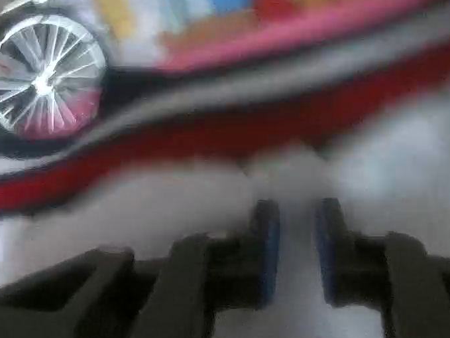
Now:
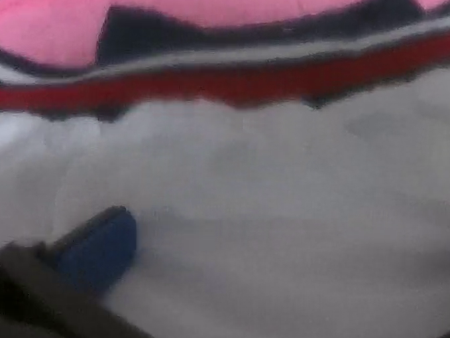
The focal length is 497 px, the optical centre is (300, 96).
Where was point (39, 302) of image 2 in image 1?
on the gripper
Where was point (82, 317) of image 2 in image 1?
on the gripper
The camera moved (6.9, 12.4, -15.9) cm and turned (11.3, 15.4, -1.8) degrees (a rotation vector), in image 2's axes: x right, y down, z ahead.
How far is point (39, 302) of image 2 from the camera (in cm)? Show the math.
In image 1: it moves with the camera, so can't triangulate
Estimated depth ≈ 6.7 cm
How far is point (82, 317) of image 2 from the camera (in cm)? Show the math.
In image 1: it moves with the camera, so can't triangulate
Estimated depth ≈ 6.7 cm
